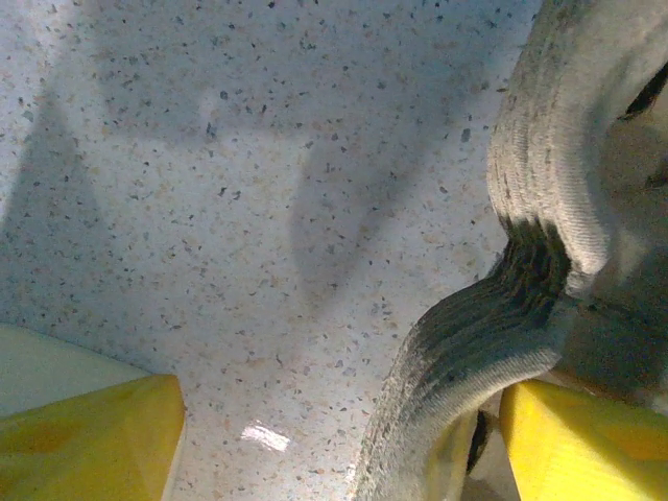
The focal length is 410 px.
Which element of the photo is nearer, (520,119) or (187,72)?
(520,119)

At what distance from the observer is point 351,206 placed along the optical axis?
0.544ft

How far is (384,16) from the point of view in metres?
0.156

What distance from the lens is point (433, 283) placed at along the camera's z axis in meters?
0.165

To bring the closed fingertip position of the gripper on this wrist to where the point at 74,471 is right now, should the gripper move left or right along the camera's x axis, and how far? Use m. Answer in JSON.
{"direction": "left", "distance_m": 0.039}

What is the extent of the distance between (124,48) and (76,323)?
4.89 inches

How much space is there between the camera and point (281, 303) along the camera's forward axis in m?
0.174

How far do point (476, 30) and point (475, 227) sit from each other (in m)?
0.075

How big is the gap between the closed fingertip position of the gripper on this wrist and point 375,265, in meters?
0.081

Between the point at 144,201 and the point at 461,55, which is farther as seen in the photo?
the point at 144,201

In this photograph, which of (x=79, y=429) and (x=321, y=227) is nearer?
(x=79, y=429)

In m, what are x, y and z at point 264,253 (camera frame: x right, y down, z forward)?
(-0.029, 0.001, 0.172)

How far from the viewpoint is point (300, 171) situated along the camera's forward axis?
167mm

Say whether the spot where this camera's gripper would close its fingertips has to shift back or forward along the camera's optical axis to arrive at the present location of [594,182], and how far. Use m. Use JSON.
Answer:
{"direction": "back", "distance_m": 0.024}

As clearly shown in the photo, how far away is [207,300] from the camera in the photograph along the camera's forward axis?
178mm

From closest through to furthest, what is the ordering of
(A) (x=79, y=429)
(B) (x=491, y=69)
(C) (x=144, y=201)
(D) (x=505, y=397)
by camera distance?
(A) (x=79, y=429)
(D) (x=505, y=397)
(B) (x=491, y=69)
(C) (x=144, y=201)

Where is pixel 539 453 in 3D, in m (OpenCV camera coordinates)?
(0.039, 0.039, 0.077)

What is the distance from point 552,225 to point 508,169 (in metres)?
0.016

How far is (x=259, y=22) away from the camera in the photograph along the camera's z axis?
162 mm

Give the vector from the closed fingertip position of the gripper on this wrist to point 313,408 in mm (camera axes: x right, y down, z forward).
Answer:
(-10, 35, 85)

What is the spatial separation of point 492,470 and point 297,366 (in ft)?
0.282

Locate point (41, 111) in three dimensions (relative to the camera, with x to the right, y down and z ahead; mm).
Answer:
(-129, -61, 177)

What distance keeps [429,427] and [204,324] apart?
120mm

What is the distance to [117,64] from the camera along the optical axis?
0.171 m

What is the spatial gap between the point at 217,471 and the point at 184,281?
0.296 ft

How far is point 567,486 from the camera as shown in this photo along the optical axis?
0.222 feet

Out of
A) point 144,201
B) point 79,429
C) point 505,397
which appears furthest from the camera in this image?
point 144,201
